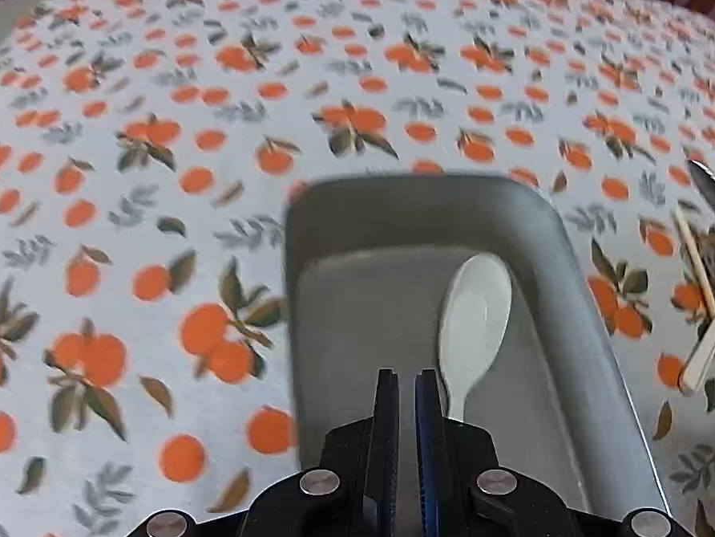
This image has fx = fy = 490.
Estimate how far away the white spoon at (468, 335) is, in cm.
22.2
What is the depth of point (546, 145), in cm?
33.7
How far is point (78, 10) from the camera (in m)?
0.404
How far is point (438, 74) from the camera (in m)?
0.374
